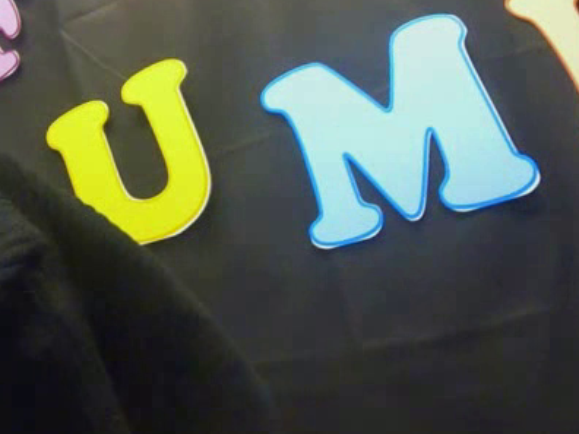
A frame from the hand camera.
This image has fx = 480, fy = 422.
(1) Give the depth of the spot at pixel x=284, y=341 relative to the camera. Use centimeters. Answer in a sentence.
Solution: The depth of the spot at pixel x=284, y=341 is 68.8 centimeters.
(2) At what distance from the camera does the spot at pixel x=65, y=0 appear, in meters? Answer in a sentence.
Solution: Along the camera's viewing axis, the spot at pixel x=65, y=0 is 0.783 meters out.
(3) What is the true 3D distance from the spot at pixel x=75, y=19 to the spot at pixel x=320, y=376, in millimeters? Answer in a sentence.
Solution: The estimated distance from the spot at pixel x=320, y=376 to the spot at pixel x=75, y=19 is 838 millimeters.
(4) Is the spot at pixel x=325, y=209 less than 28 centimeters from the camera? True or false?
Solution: false
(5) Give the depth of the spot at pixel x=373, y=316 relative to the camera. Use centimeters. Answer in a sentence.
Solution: The spot at pixel x=373, y=316 lies at roughly 66.3 centimeters from the camera.
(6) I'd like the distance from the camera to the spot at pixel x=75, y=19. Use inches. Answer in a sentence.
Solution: The distance from the camera to the spot at pixel x=75, y=19 is 30.7 inches.
